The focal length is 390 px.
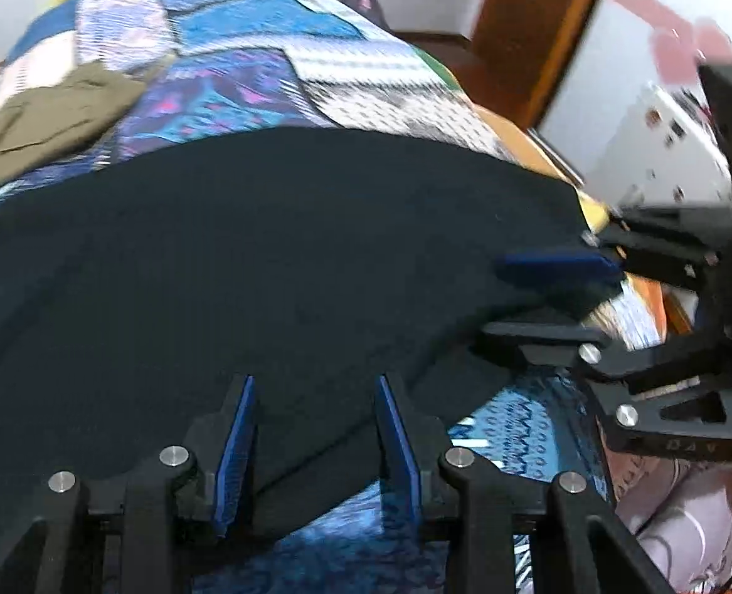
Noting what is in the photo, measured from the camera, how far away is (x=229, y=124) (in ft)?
1.019

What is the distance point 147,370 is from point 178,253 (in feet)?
0.192

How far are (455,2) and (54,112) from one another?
238.1 cm

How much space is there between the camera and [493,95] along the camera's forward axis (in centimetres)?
174.8

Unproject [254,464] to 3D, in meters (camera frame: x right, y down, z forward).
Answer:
(-0.034, 0.054, 0.111)

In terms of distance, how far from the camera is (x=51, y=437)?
0.344 ft

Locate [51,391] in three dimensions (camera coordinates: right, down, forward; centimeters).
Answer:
(-12.7, 4.1, 11.5)

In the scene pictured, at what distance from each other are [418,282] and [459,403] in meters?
0.057

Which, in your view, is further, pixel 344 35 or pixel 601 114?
pixel 601 114

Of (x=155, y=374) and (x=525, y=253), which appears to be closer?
(x=155, y=374)

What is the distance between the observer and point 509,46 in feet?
5.836

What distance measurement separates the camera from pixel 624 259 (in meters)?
0.150

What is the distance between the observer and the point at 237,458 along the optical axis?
0.081 metres

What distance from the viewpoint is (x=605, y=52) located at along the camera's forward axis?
94.2 cm

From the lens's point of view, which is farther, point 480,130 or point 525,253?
point 480,130

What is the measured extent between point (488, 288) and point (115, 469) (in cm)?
17.2

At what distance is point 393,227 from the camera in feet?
0.619

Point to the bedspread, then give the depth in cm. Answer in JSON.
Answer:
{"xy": [253, 72], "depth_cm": 35.8}
